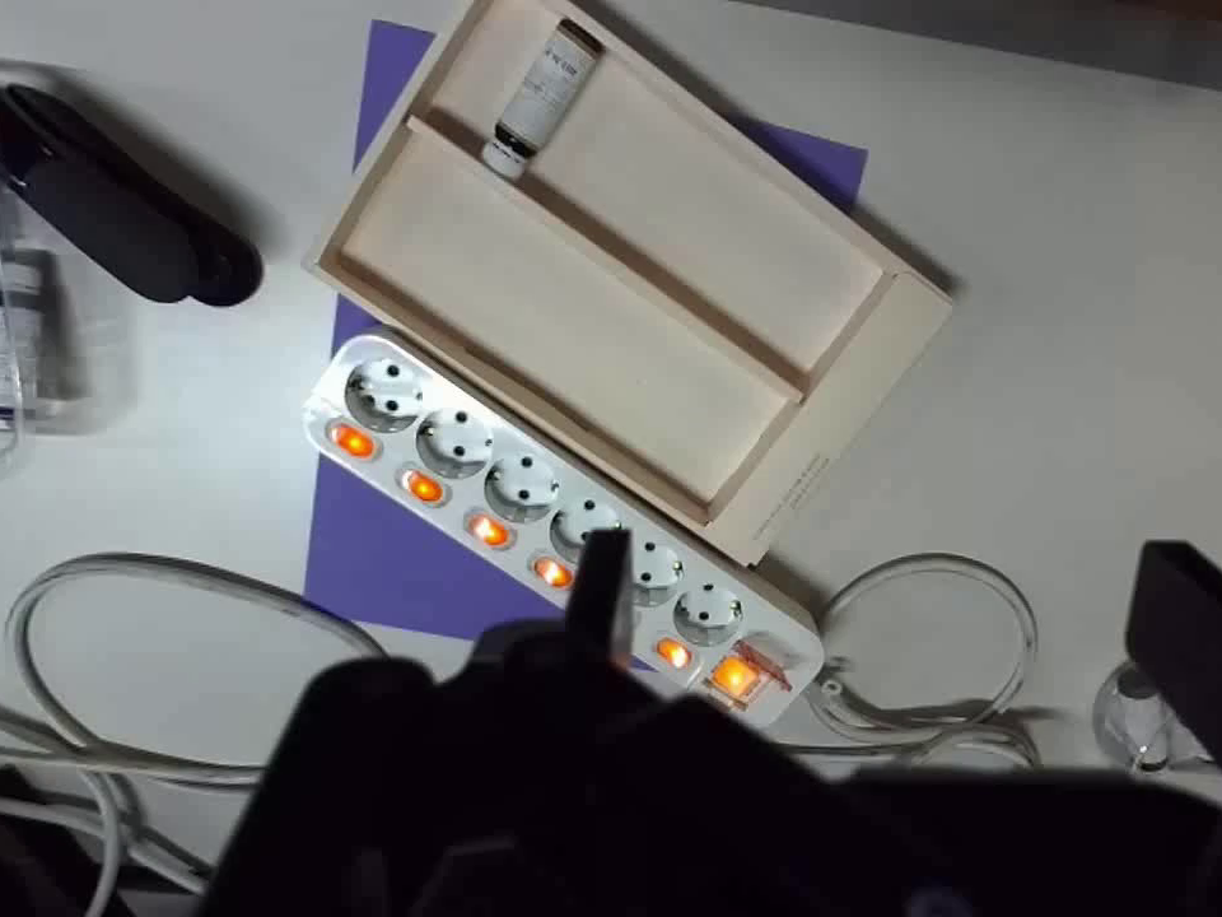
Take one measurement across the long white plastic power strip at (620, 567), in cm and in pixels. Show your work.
Physical size ≈ 31.3 cm
Endpoints: (326, 371), (801, 689)
Apparent size = sqrt((801 - 326)^2 + (689 - 371)^2) = 572 px
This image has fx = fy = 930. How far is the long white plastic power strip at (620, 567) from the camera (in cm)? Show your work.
Depth = focal length * physical size / apparent size = 930 * 31.3 / 572 = 50.9 cm
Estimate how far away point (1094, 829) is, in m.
0.089
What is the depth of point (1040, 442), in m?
0.553
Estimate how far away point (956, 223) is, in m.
0.509
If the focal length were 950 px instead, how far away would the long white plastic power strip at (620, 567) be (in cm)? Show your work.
Depth = focal length * physical size / apparent size = 950 * 31.3 / 572 = 52.0 cm
